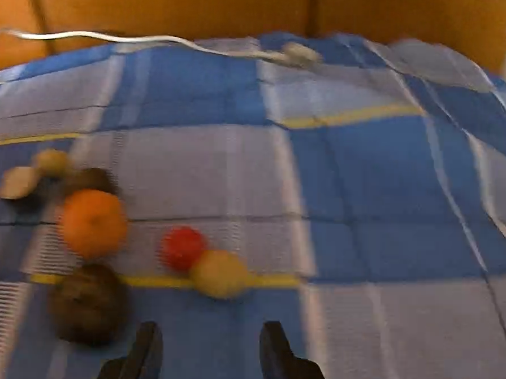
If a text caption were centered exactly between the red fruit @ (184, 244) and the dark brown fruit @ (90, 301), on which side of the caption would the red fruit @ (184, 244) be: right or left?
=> Right
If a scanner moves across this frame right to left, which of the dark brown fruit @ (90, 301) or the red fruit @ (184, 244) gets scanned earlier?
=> The red fruit
